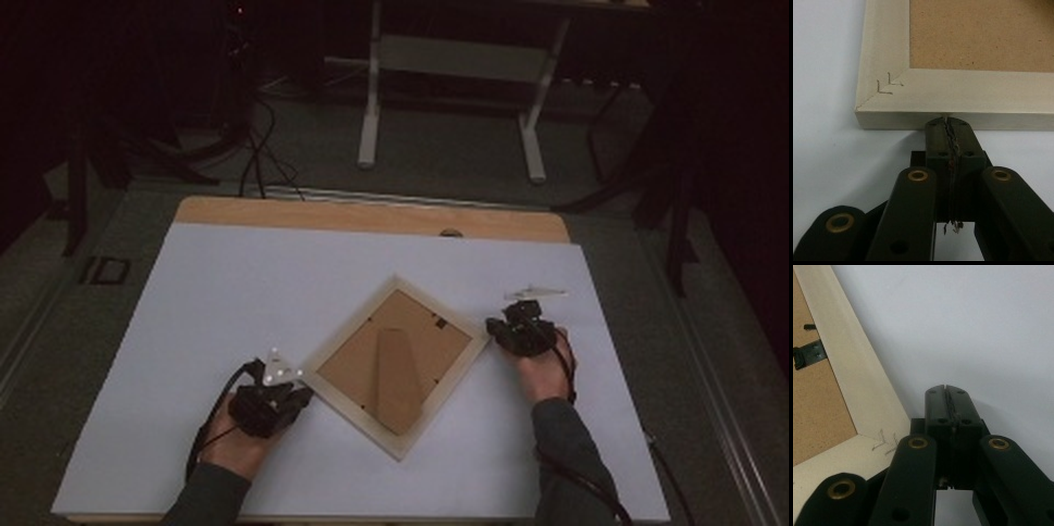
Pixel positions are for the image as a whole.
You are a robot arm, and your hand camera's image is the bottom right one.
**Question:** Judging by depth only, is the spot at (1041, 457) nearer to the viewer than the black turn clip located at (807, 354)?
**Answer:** yes

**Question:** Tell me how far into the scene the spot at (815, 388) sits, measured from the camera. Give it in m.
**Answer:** 0.135 meters

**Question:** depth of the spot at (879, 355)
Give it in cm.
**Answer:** 14.1 centimeters

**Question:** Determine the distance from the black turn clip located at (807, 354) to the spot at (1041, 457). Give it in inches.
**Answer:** 5.8 inches

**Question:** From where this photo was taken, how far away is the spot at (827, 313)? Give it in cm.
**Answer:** 16.7 centimeters

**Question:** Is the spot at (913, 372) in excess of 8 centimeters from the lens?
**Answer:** yes

